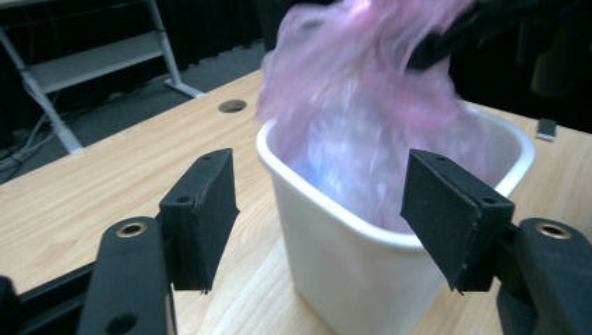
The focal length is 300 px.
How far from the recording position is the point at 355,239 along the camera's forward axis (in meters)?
0.137

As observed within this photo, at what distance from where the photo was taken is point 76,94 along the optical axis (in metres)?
1.912

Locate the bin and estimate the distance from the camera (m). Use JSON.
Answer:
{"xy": [335, 279], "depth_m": 0.183}

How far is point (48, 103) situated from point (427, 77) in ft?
6.685

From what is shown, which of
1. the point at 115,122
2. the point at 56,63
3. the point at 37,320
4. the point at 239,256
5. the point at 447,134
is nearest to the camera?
the point at 37,320

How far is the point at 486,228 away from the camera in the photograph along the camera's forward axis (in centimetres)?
7.0

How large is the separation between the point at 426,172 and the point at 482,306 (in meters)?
0.226

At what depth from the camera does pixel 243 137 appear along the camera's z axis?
0.459m

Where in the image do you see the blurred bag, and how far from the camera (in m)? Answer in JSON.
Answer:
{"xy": [356, 91], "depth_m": 0.157}

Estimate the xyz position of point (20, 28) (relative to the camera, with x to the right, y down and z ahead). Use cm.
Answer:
(-143.0, -72.2, 156.4)

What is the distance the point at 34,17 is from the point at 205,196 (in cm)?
217.4

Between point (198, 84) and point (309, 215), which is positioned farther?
point (198, 84)

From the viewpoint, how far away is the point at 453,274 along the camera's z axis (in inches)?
3.09

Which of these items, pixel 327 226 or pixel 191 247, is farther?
pixel 327 226

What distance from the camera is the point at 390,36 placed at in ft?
0.457

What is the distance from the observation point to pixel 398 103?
157mm

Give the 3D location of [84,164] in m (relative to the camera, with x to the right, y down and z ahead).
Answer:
(-0.302, -0.005, 0.429)

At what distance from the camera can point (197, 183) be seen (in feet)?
0.271

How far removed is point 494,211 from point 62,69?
211.5 centimetres
